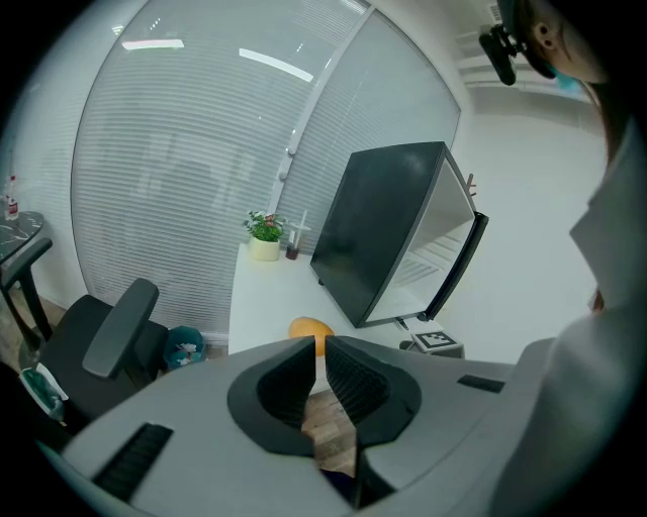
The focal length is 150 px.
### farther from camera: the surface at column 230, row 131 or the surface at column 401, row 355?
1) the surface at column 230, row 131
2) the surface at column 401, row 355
1

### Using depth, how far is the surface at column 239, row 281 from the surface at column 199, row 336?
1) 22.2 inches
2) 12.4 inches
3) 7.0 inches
1

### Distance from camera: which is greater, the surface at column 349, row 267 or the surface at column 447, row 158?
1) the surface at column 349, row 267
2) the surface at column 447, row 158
1

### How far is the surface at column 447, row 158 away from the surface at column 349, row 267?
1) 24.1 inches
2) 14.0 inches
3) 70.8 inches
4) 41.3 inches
2

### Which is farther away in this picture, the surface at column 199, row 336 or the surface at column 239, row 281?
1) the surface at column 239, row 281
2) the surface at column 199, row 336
2

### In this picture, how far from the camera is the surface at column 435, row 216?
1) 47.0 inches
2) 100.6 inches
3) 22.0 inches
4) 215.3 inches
3

